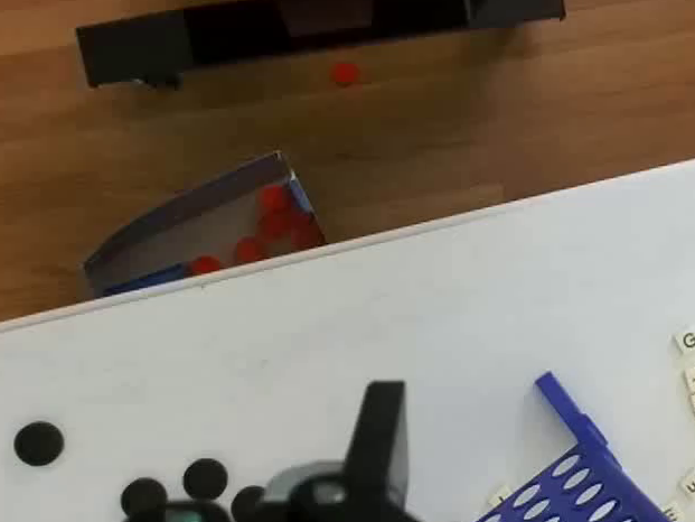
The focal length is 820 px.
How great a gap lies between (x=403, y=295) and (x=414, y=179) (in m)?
0.637

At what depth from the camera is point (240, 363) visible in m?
0.620

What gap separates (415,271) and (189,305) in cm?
16.5

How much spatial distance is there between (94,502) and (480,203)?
759 mm

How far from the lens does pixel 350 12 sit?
95.9 centimetres

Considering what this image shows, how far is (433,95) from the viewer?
1.222 m

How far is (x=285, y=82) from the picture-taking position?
4.044ft

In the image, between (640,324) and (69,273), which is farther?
(69,273)

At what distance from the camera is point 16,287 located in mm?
1281

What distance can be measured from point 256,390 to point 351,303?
0.095 meters

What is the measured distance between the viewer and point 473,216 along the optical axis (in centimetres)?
60.9

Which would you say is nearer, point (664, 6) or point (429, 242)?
point (429, 242)

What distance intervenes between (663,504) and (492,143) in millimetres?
714

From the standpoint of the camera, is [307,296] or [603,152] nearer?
[307,296]

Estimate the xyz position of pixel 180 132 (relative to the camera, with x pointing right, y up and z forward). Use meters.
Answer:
(-0.234, 0.183, 1.249)

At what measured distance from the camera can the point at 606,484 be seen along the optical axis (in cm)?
46.4

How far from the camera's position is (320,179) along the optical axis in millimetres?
1237

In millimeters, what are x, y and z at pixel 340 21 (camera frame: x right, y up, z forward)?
(-5, 281, 1001)

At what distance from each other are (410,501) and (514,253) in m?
0.205

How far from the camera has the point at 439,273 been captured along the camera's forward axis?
2.004 feet

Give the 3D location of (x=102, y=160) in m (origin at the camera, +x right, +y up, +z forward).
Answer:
(-0.345, 0.141, 1.261)
